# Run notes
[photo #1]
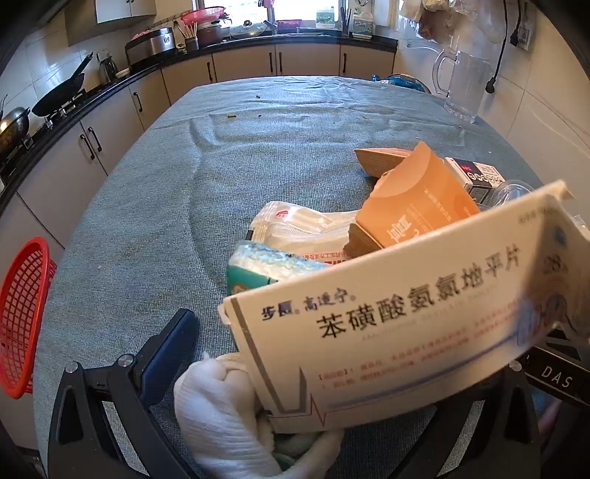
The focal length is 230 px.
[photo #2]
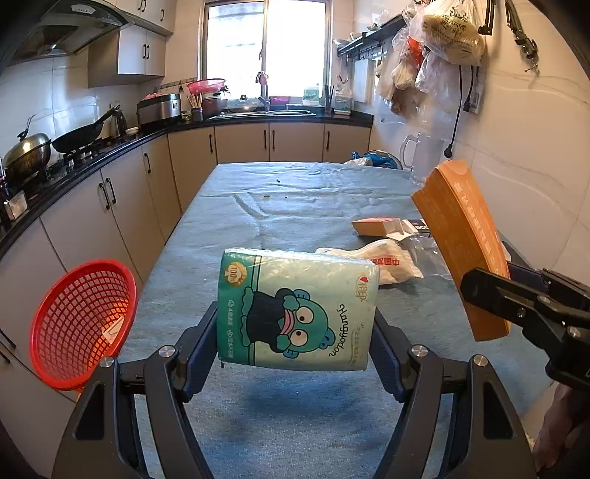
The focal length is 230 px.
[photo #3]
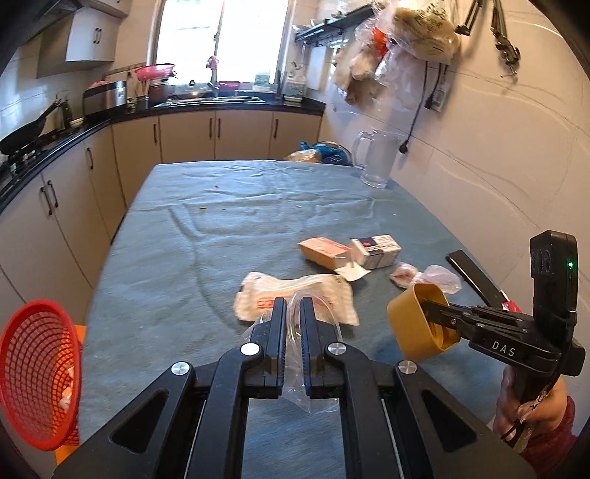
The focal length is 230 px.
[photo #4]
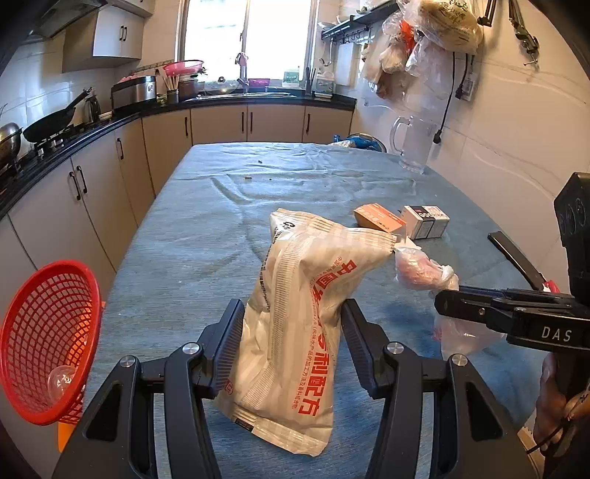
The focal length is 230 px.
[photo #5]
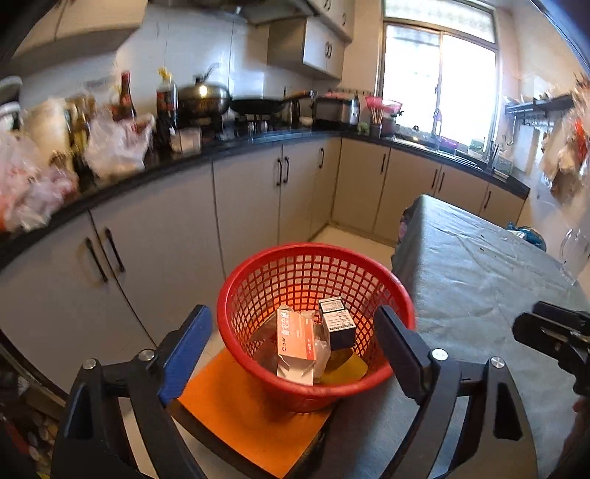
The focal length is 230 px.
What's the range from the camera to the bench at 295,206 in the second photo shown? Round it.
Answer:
Close to 40 cm.
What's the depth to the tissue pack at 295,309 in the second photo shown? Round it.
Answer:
I'd say 9 cm.
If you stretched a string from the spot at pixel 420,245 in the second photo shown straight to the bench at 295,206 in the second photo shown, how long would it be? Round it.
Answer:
23 cm or so.
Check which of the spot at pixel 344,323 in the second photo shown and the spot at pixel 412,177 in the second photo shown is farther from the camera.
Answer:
The farther one is the spot at pixel 412,177 in the second photo shown.
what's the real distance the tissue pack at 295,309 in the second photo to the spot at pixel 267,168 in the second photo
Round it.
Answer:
approx 54 cm
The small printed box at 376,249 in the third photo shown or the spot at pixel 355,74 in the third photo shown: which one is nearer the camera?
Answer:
Looks like the small printed box at 376,249 in the third photo shown.
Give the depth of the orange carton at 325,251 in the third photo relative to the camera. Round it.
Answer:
It's about 29 cm away.
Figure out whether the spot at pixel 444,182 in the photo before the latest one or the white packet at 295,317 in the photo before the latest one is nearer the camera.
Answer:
That's the white packet at 295,317 in the photo before the latest one.
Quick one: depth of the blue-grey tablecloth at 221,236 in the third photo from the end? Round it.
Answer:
Roughly 32 cm from the viewpoint.
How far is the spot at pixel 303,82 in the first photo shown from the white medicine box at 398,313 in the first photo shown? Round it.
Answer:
Straight line: 45 cm.
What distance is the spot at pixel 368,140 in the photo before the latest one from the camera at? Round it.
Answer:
91 cm from the camera.
